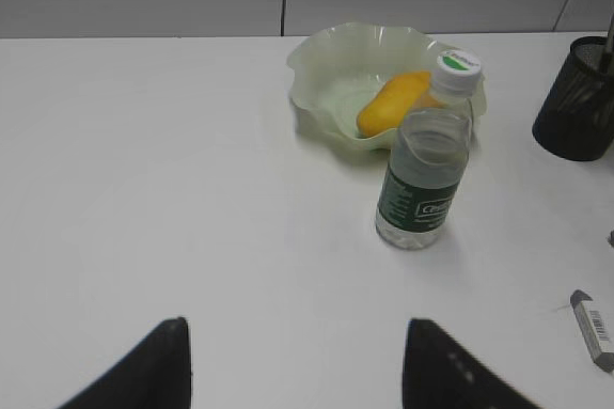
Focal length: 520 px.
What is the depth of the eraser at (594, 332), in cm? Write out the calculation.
True size ≈ 6.6 cm
Endpoints: (577, 289), (610, 373)
Apparent size = sqrt((610 - 577)^2 + (373 - 289)^2) = 90 px
Distance = focal length * true size / apparent size = 520 * 6.6 / 90 = 38.1 cm
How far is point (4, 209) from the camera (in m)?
0.464
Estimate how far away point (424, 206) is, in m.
0.416
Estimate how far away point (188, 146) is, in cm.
53.7
